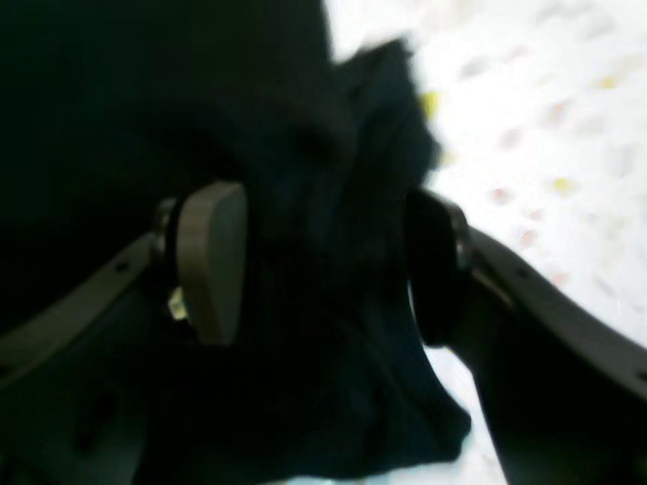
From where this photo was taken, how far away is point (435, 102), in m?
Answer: 0.166 metres
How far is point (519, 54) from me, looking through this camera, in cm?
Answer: 16.7 centimetres
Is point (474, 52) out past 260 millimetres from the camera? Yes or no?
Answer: no
